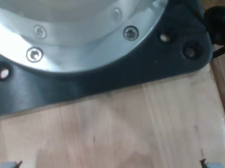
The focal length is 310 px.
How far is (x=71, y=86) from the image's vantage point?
0.573 feet

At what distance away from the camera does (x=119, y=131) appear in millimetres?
175

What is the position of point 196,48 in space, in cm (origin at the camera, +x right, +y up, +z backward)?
(4.9, 2.1, -18.0)

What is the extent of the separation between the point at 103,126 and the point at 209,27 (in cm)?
8.3

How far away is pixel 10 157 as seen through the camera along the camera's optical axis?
173mm

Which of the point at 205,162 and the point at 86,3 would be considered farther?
the point at 205,162

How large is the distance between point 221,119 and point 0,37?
131 mm

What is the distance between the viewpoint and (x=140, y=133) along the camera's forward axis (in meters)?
0.175

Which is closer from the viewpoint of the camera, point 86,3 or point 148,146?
point 86,3

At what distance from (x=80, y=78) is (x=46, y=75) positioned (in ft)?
0.062

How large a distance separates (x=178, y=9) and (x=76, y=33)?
0.210 ft

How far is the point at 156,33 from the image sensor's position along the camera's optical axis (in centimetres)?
17.9

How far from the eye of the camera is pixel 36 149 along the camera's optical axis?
0.173 metres

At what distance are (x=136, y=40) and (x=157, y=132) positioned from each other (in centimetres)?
5.4

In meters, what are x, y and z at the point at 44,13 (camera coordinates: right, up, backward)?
(-0.028, 0.029, -0.130)

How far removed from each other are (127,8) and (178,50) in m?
0.040

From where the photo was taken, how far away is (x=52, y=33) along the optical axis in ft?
0.527

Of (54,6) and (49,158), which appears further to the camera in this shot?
(49,158)

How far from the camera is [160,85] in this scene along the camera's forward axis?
0.179 m

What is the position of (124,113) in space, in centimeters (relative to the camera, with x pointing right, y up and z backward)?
(0.7, -1.7, -17.6)

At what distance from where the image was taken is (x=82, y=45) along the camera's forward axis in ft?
0.547
